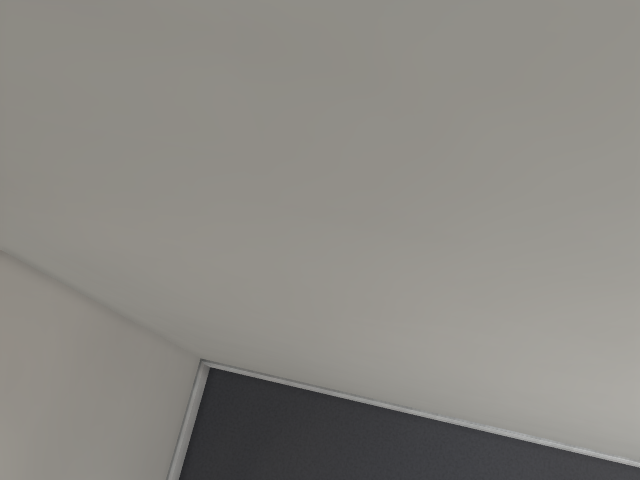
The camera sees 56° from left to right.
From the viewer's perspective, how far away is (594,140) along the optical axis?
0.790 ft

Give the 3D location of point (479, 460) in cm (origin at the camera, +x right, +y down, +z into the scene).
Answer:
(50.1, 69.3, 189.7)

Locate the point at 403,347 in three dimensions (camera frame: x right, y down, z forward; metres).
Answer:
(0.114, 0.147, 0.825)

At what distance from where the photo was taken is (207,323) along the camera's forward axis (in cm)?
106.3

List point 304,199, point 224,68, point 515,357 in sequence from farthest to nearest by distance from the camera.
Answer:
point 515,357, point 304,199, point 224,68

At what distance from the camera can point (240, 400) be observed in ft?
6.516

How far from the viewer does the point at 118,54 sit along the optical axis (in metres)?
0.262

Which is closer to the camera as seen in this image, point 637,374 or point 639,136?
point 639,136

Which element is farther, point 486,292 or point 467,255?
point 486,292

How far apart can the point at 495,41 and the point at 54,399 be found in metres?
1.056

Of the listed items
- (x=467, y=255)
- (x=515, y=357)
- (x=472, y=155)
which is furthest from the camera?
(x=515, y=357)

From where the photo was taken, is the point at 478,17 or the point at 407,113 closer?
the point at 478,17

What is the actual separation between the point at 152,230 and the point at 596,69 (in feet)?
1.362

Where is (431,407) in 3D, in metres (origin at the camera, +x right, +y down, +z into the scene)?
(0.311, 0.468, 1.686)

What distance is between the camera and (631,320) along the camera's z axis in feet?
1.515

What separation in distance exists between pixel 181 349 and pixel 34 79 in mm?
1487

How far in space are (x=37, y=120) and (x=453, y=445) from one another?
1.817 meters

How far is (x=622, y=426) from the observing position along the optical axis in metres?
1.101

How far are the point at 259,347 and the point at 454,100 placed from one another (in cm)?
105.3

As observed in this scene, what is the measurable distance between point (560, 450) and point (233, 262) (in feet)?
5.529

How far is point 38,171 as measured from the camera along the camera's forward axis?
0.448 m

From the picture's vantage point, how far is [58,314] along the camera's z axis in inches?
39.63

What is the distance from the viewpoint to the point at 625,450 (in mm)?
1568
